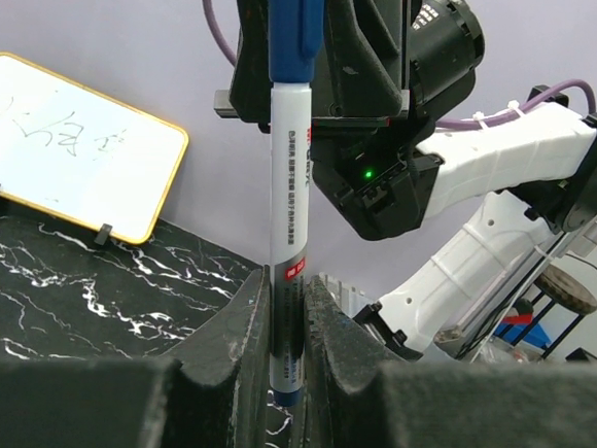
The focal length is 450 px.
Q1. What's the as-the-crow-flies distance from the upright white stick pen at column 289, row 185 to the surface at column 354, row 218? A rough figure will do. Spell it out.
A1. twenty centimetres

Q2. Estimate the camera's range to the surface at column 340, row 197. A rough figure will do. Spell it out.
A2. thirty-one centimetres

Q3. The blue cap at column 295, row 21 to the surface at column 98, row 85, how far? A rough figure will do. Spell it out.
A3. seventy-one centimetres

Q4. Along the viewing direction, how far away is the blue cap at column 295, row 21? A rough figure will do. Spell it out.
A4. ten centimetres

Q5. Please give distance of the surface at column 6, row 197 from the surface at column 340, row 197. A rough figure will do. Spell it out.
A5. forty-eight centimetres

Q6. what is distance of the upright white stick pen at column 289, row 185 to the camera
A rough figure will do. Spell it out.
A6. twelve centimetres

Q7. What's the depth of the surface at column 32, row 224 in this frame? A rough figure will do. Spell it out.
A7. fifty-nine centimetres

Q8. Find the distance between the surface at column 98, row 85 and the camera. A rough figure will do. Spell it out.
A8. seventy-one centimetres

